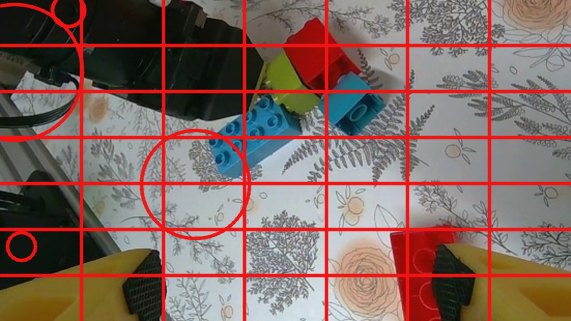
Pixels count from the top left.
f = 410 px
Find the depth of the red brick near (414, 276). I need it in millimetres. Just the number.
203
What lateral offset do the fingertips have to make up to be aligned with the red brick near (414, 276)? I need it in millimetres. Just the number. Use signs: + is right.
61
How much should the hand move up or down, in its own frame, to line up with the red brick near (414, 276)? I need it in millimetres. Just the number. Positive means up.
-90
